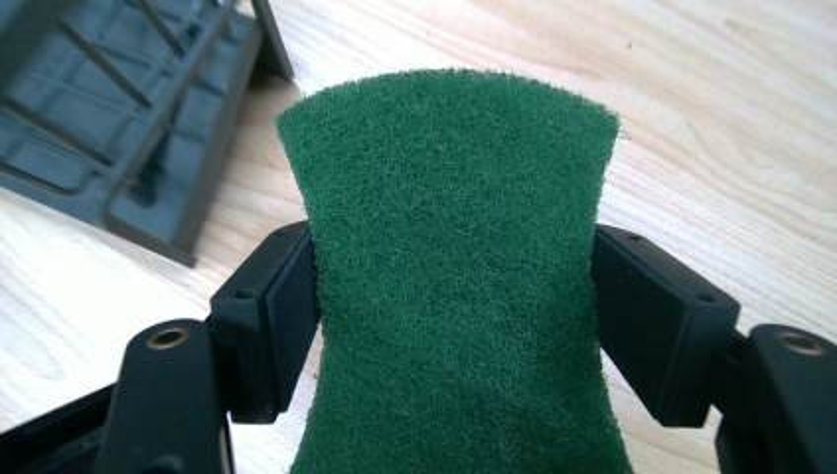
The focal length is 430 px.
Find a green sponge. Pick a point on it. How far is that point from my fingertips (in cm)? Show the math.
Where the fingertips would meet: at (451, 269), depth ≈ 11.2 cm
Green sponge: at (449, 160), depth ≈ 7.9 cm
Ahead = object depth − fingertip depth = 7.9 − 11.2 = -3.3 cm
Right of the fingertips ≈ -0.3 cm
Down from the fingertips ≈ -2.2 cm
Distance = √(ahead² + right² + down²) = √((-3.3)² + (-0.3)² + (-2.2)²) = 4.0 cm
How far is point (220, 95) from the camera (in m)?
0.153
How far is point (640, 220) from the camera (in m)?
0.183
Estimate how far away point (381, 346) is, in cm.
8.2
